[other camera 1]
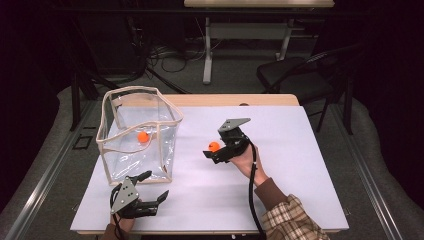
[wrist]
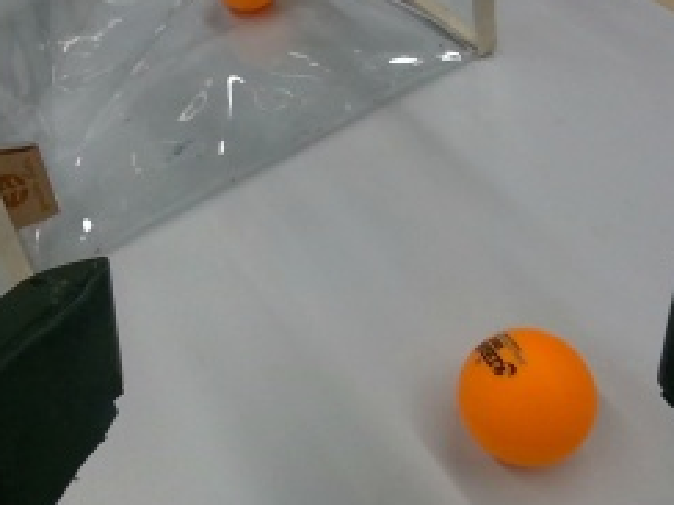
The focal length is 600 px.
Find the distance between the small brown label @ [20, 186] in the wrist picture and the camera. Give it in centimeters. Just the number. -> 21.7
